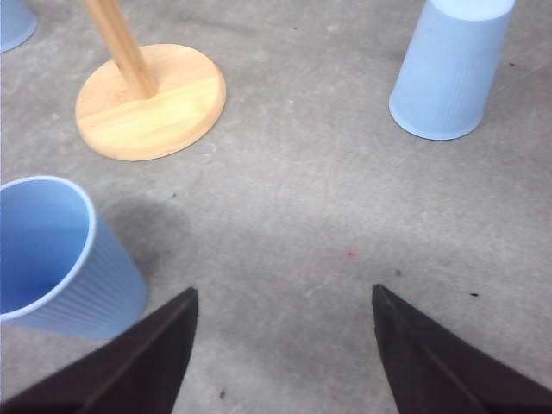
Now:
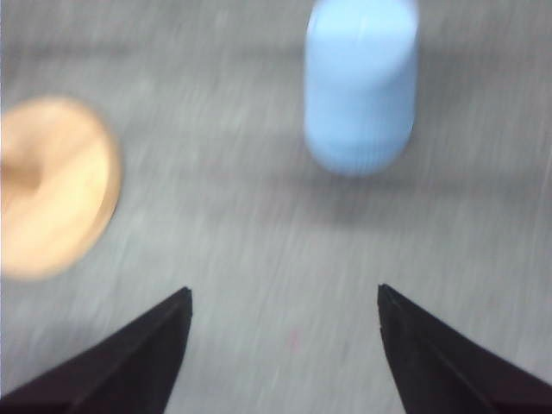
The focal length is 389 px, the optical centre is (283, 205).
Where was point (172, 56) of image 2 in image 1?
[287, 42]
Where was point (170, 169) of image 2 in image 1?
[266, 110]
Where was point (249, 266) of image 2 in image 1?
[321, 189]
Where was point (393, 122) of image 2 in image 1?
[477, 81]
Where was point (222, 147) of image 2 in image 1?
[314, 104]
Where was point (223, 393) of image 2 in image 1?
[275, 286]
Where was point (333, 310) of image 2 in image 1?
[394, 236]
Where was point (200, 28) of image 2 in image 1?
[314, 30]
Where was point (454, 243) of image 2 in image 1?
[511, 204]
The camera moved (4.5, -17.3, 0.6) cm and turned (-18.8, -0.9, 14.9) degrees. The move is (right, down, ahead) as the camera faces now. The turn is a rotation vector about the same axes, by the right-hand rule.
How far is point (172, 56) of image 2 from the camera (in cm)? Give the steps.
Match in image 1: (287, 42)
Lens distortion: small
With the camera's turn undone = (287, 42) rotated by (18.8, 0.9, -14.9) degrees = (224, -133)
Disparity in y = -133 - 56 = -189 px
Pixels from centre = -133 - 205 = -338 px
Depth = (focal length * move down - pixels from centre * move ahead) / disparity = (389 * (-17.3) - (-338) * 0.6) / (-189) = (-6729.7 - (-202.8)) / (-189) = -6526.9 / (-189) = 34.5 cm
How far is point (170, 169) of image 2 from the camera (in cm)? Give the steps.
Match in image 1: (266, 110)
Lens distortion: small
With the camera's turn undone = (266, 110) rotated by (18.8, 0.9, -14.9) degrees = (224, -33)
Disparity in y = -33 - 169 = -202 px
Pixels from centre = -33 - 205 = -238 px
Depth = (focal length * move down - pixels from centre * move ahead) / disparity = (389 * (-17.3) - (-238) * 0.6) / (-202) = (-6729.7 - (-142.8)) / (-202) = -6586.9 / (-202) = 32.6 cm
